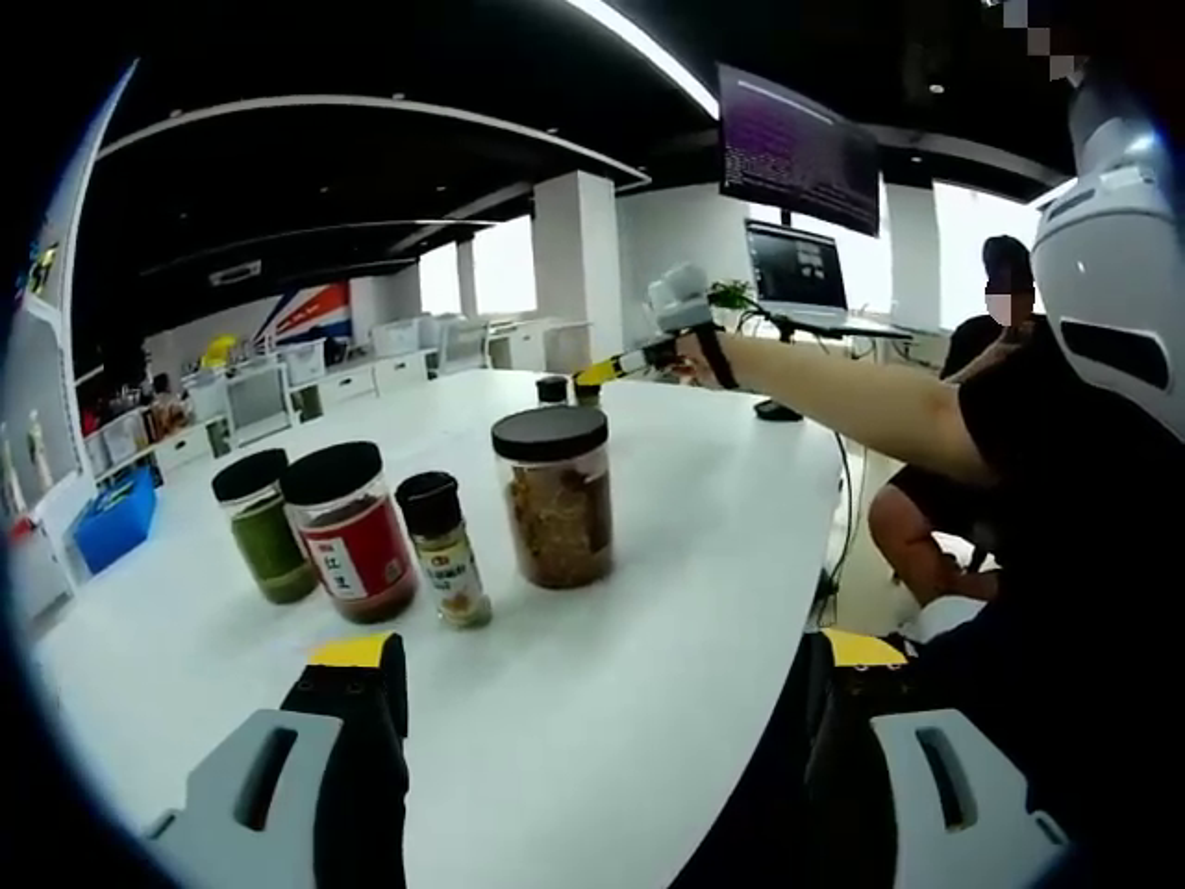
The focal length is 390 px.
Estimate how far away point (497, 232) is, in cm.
498.6
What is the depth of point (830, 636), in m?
0.09
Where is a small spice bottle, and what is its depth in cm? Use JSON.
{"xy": [430, 504], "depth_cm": 21.2}
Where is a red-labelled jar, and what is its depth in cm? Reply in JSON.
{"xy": [336, 489], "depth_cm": 20.9}
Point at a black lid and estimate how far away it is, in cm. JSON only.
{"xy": [545, 434], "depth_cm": 25.6}
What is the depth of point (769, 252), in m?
0.83
